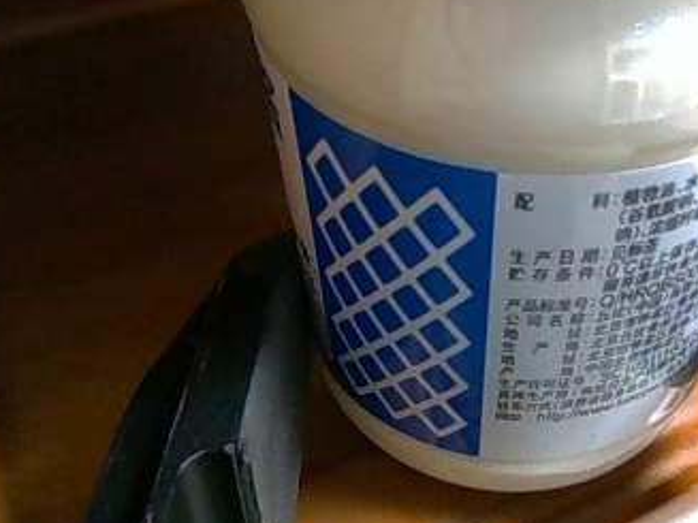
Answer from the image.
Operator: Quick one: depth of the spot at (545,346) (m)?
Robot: ~0.080 metres
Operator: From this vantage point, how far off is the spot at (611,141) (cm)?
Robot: ~6.2 centimetres
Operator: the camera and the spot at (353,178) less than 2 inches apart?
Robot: No
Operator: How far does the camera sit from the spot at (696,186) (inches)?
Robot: ~2.6 inches
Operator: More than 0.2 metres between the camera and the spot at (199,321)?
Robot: No
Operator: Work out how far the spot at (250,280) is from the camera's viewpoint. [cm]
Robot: ~9.6 centimetres
